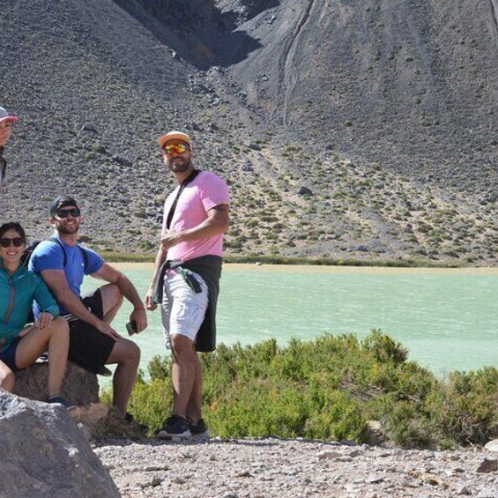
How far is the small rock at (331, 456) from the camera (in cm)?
603.3
